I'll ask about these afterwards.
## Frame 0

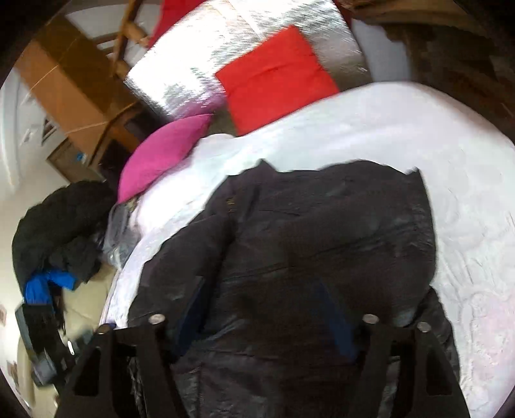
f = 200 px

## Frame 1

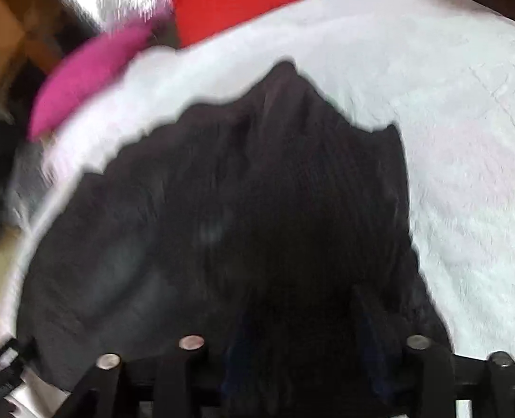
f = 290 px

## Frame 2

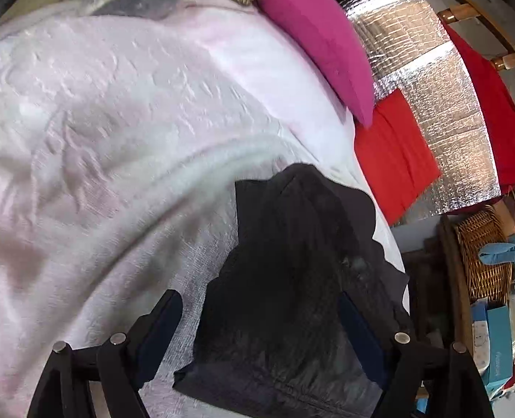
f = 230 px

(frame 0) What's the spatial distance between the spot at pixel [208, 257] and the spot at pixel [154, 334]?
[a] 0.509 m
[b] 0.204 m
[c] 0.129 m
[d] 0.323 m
[b]
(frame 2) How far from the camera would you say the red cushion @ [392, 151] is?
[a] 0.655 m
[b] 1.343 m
[a]
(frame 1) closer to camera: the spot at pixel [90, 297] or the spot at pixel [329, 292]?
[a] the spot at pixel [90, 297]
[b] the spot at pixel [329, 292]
[b]
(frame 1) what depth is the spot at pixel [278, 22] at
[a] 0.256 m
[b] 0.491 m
[b]
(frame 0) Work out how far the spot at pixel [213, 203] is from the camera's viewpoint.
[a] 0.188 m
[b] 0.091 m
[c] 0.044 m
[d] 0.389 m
[d]
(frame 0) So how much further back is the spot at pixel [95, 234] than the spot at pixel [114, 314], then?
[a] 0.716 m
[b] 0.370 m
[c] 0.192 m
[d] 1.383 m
[c]
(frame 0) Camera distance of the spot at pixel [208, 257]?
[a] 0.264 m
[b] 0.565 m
[a]
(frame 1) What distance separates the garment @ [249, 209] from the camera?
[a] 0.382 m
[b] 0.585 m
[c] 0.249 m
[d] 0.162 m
[d]
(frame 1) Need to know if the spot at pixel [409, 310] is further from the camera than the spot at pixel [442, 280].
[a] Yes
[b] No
[b]
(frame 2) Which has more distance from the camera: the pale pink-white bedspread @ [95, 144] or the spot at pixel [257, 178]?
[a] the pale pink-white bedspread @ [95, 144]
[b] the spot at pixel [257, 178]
[b]
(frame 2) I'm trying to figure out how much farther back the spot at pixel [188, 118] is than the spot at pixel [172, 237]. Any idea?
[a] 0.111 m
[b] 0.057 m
[b]
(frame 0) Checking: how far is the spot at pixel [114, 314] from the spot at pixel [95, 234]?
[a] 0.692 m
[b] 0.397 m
[b]
